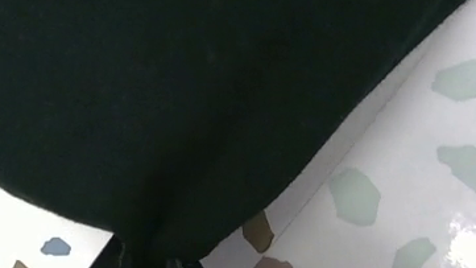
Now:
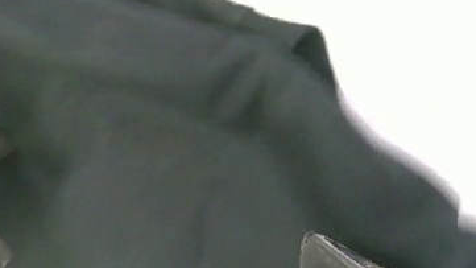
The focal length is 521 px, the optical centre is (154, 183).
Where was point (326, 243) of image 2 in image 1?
on the gripper
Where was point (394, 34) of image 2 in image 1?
out of view
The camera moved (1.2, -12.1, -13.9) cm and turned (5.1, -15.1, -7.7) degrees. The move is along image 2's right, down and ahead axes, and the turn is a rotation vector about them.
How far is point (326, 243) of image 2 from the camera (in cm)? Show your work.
Same point in image 1: it moves with the camera, so can't triangulate
Depth ≈ 13.1 cm
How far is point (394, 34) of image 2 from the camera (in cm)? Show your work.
Same point in image 1: out of view, so can't triangulate
Depth ≈ 18.3 cm
